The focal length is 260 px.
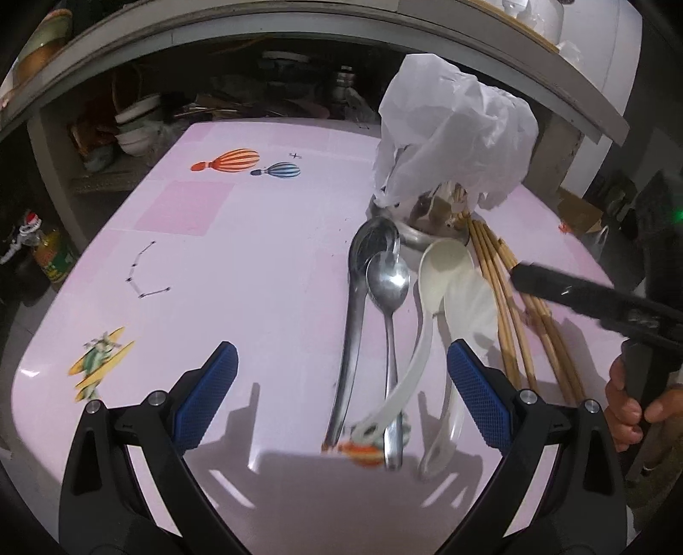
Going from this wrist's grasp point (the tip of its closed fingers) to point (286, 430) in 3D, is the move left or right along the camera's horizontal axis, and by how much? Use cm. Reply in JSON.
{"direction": "left", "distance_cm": 3.3}

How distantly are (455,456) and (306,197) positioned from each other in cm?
27.9

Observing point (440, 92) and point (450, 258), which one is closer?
point (440, 92)

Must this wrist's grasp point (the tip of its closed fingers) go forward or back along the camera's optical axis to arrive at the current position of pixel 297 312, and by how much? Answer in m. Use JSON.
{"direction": "forward", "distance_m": 0.057}

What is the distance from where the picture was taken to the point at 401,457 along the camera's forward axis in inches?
5.02

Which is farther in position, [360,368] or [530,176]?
[530,176]

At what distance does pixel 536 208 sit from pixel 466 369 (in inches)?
18.27

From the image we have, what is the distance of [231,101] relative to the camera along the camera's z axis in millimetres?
533

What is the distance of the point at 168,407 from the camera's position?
61 mm

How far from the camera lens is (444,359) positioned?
0.179m

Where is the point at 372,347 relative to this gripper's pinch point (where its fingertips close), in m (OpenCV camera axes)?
(0.021, 0.018, 0.048)

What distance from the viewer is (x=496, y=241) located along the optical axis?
282mm

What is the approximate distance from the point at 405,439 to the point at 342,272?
0.139 meters

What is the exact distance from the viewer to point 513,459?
0.042 metres

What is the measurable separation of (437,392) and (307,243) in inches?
6.44

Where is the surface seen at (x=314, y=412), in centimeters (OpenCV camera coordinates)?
(-1.7, 8.5, 14.2)

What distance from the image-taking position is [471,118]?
0.128 m

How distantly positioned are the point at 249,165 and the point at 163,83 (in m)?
0.914

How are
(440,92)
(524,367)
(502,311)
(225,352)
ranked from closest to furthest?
1. (225,352)
2. (440,92)
3. (524,367)
4. (502,311)

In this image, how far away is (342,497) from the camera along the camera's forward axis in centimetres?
10.8

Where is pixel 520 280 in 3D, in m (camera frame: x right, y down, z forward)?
(0.113, 0.006, 0.140)

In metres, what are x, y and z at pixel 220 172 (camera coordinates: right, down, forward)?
(-0.158, -0.127, 0.295)

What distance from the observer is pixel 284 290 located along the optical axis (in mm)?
198

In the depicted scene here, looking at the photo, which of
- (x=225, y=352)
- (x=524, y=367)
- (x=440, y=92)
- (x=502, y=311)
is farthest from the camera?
(x=502, y=311)

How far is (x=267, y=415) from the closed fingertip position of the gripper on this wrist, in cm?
6.9

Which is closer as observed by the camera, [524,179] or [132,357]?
[132,357]

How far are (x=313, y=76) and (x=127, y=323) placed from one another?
0.836 metres
